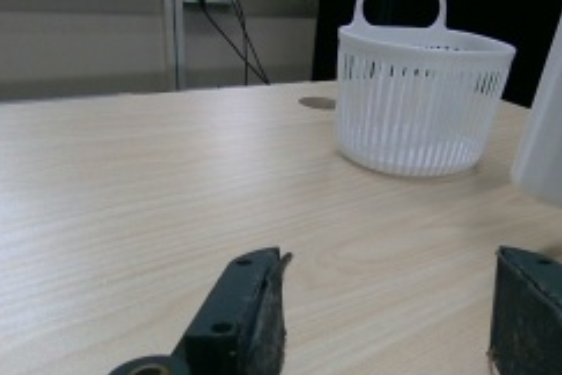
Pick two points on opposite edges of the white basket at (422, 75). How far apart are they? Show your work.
Real span ≈ 12.4 cm
Edges: (338, 50), (496, 101)
Span in pixels = √((496 - 338)² + (101 - 50)²) = 166 px
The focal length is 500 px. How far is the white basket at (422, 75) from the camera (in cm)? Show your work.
Depth = focal length · real span / span in pixels = 500 · 12.4 / 166 = 37.3 cm
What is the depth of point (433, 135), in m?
0.37
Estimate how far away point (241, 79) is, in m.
1.74
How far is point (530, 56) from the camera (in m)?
1.08
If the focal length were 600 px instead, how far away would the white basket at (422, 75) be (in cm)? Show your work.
Depth = focal length · real span / span in pixels = 600 · 12.4 / 166 = 44.8 cm
